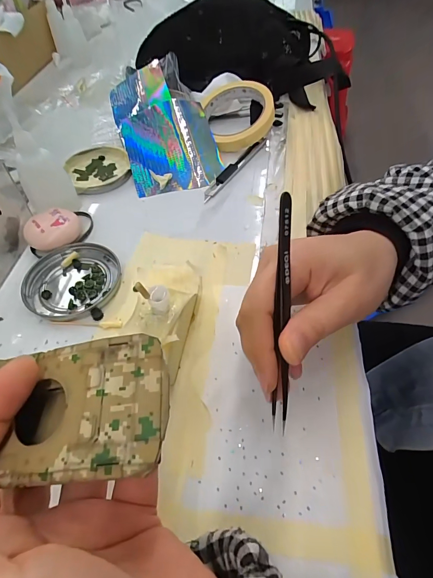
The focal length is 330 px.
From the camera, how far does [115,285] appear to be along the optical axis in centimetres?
28.1

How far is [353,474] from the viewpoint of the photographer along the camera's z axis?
0.622 ft

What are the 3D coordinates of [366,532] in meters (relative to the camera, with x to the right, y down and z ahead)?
(0.079, 0.128, 0.173)

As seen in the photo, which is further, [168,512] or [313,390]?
[313,390]

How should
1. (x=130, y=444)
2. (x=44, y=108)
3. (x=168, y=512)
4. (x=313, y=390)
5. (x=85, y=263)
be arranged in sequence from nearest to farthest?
(x=130, y=444) → (x=168, y=512) → (x=313, y=390) → (x=85, y=263) → (x=44, y=108)

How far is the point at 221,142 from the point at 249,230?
0.14m

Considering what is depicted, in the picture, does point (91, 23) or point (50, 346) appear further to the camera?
point (91, 23)

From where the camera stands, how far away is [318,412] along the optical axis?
21.1 centimetres

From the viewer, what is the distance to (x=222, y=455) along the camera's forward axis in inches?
7.82

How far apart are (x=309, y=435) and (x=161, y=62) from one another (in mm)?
445

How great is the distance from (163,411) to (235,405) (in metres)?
0.11

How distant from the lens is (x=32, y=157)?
294 millimetres

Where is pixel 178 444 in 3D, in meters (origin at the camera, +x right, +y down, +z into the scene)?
(-0.023, 0.096, 0.203)

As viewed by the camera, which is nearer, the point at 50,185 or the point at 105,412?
the point at 105,412

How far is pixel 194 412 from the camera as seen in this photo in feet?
0.70

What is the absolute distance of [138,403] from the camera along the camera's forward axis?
0.12m

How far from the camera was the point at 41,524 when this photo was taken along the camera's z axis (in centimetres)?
12.1

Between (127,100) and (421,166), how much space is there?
32.9 cm

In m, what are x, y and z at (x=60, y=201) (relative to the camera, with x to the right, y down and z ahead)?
(-0.154, -0.086, 0.322)

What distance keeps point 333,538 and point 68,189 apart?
344 mm

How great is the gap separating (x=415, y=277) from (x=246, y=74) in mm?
391

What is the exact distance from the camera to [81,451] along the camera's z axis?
11.3 centimetres

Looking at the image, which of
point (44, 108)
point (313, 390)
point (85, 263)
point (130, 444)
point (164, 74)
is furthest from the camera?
point (44, 108)
